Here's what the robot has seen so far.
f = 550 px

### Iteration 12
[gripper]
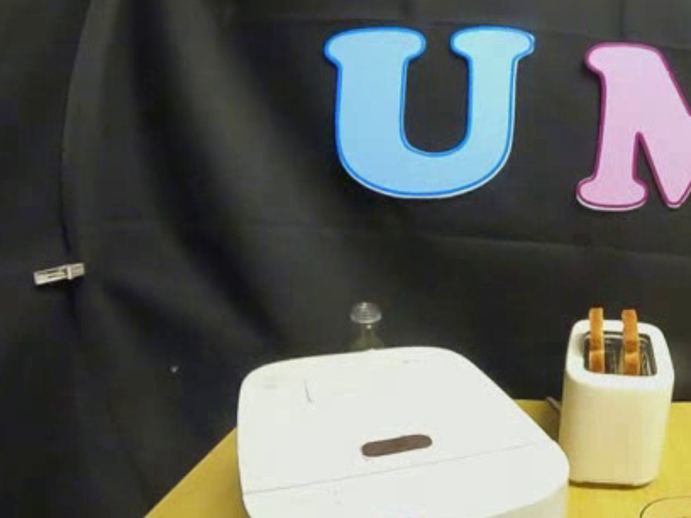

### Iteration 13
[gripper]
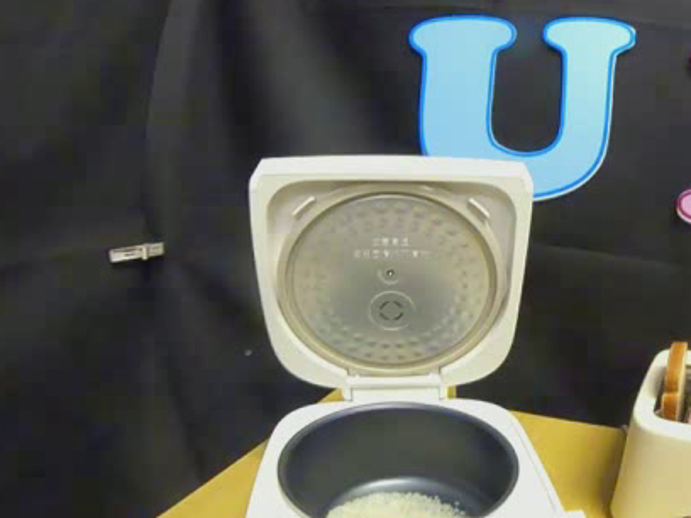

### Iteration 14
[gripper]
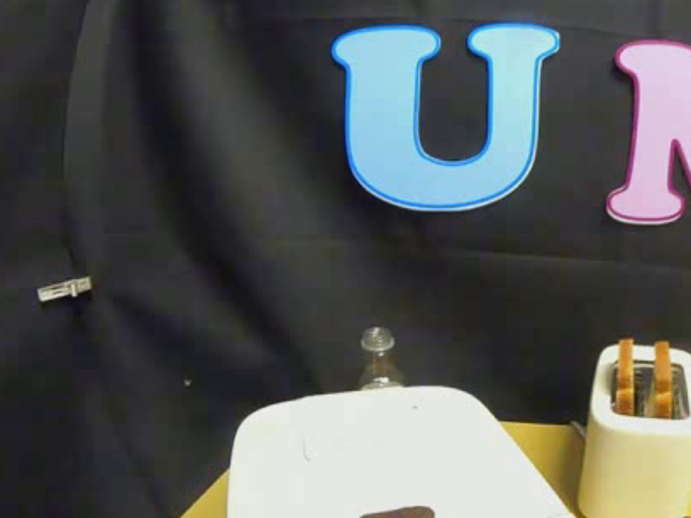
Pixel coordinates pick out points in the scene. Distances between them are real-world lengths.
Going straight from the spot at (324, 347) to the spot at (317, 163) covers 32 centimeters.
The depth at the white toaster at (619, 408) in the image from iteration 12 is 49 centimeters.
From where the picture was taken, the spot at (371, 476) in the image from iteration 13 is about 50 centimeters away.
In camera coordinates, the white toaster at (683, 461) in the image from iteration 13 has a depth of 39 centimeters.
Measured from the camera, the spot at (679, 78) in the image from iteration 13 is 60 centimeters away.
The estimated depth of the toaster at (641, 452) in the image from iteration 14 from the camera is 43 centimeters.
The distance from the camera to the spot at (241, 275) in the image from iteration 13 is 96 centimeters.
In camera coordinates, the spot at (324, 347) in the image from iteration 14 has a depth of 86 centimeters.
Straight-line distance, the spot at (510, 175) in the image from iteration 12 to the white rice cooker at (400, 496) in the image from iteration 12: 62 centimeters.
